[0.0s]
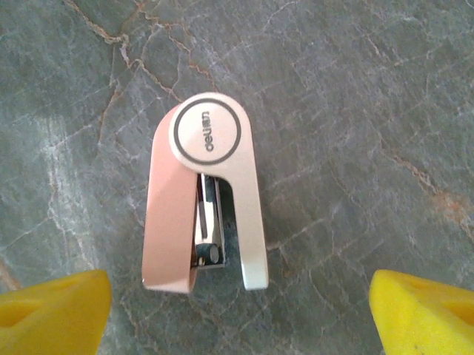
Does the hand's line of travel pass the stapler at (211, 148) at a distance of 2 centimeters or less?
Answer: No.
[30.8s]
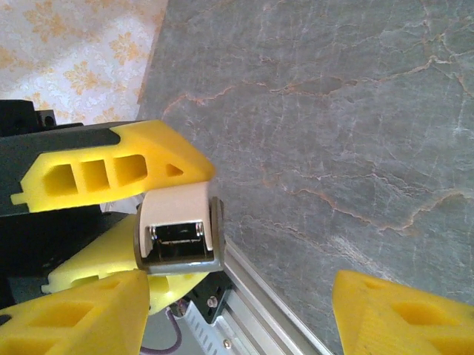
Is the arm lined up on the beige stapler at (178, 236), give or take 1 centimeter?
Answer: No.
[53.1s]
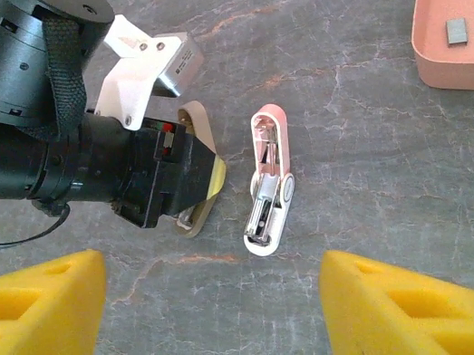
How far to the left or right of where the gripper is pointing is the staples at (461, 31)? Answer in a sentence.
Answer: The side-to-side move that centers the gripper on the staples at (461, 31) is 19.8 centimeters to the right.
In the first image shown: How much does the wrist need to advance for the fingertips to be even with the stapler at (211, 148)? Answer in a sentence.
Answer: Counting only the direction the gripper points, the stapler at (211, 148) is ahead of the jaw tips by 1.6 centimeters.
